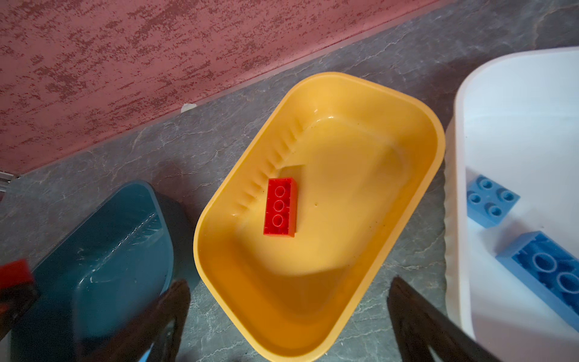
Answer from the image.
Question: If the image is cropped to the columns between its right edge and the red lego near <282, 187>'s center, is the blue lego near <491, 200>'s center inside the crop?
Answer: Yes.

Question: If the blue lego near <491, 200> is towed to the right on screen, is it being pulled toward the red lego near <282, 187>?
Answer: No.

